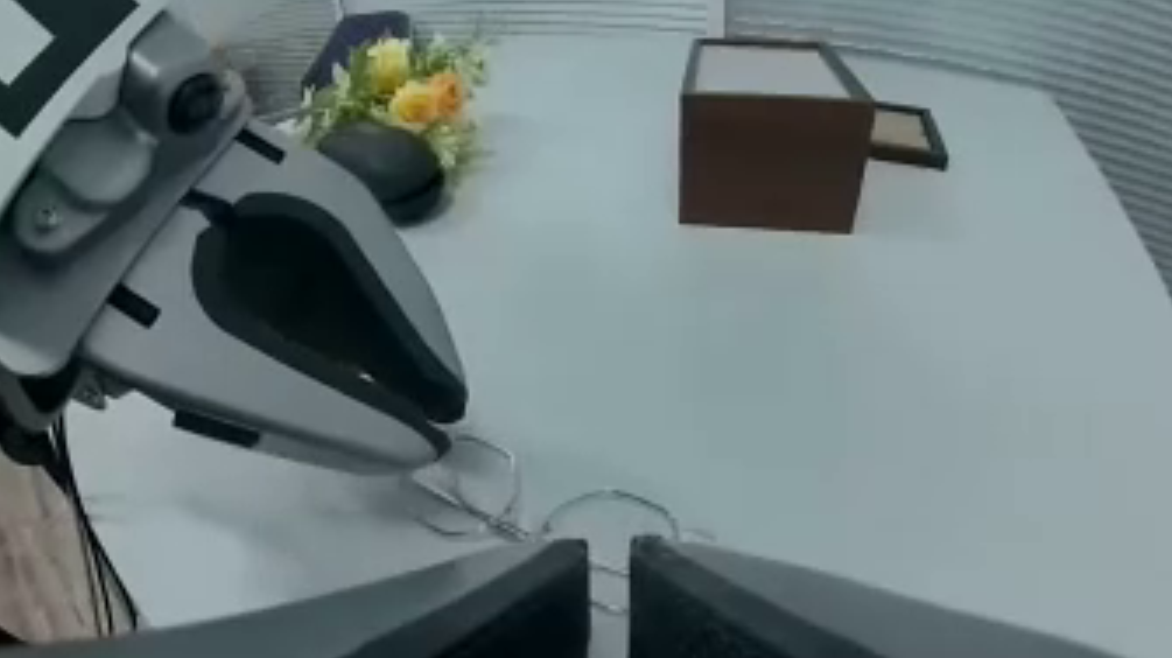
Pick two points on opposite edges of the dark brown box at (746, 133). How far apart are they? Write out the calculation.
Physical span ≈ 12.4 cm
Opposite edges: (679, 129), (868, 141)
Span in the image = √((868 - 679)² + (141 - 129)²) = 189 px
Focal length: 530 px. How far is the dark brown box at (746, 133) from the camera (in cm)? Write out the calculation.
Depth = focal length · physical span / span in the image = 530 · 12.4 / 189 = 34.8 cm
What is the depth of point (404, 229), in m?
0.404
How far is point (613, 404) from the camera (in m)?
0.255
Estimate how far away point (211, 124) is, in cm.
12.0
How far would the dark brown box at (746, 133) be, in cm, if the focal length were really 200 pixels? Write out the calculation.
Depth = focal length · physical span / span in the image = 200 · 12.4 / 189 = 13.1 cm
